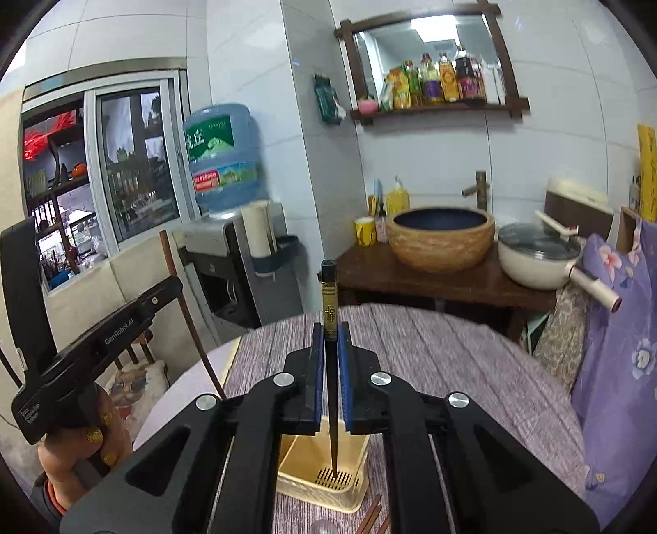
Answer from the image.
From the look of it, the purple striped cloth located at (452, 362) is 41 centimeters from the camera.
Relative to the camera, the pot located at (538, 259) sits at a depth of 47 centimeters.
The woven basin located at (442, 238) lies at roughly 64 centimeters from the camera.
The camera is separated from the basket located at (320, 473) by 24 centimeters.
Point (444, 383) has a depth from the camera of 37 centimeters.
From the look of it, point (227, 355) is 52 centimeters from the camera.
